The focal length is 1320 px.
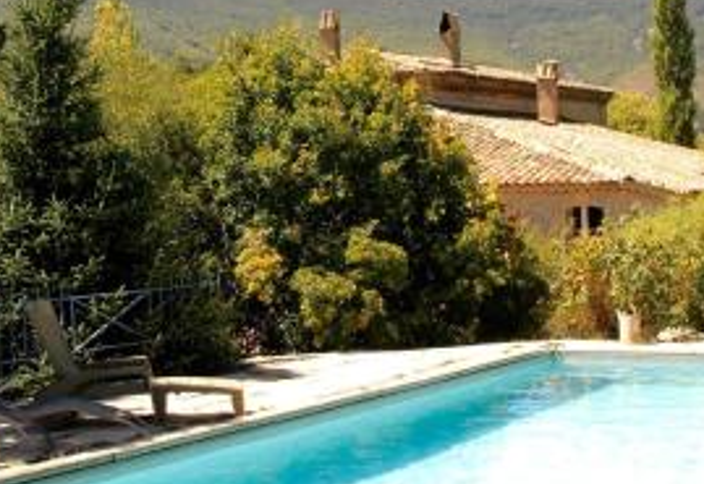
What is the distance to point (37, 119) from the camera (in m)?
14.3

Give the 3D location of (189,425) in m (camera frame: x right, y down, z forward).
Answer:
(-1.49, 1.67, 12.06)

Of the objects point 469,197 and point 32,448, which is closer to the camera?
point 32,448

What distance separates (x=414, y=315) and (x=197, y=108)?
180 inches

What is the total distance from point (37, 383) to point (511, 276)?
345 inches

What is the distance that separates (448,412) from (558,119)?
2626 centimetres

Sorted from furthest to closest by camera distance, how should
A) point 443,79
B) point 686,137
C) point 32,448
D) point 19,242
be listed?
point 686,137, point 443,79, point 19,242, point 32,448

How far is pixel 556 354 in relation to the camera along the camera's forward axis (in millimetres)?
18353

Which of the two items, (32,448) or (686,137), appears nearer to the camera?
(32,448)

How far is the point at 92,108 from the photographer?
48.0ft

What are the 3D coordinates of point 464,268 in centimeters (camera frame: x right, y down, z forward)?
(163, 37, 1947)

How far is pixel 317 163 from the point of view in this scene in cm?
1857

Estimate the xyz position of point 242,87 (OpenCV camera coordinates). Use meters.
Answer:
(-1.61, -2.26, 19.10)

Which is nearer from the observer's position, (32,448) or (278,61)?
(32,448)

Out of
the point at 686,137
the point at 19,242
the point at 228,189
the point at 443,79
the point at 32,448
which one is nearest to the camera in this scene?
the point at 32,448

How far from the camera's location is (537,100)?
40.6 metres

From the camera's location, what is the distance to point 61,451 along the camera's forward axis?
10.8 meters

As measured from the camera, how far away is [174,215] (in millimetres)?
16017

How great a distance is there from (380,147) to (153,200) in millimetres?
4601

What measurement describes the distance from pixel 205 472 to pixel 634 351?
8527 mm

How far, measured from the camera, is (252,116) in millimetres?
18966

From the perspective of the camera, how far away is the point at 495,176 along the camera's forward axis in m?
29.1

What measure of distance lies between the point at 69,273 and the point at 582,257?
909 centimetres
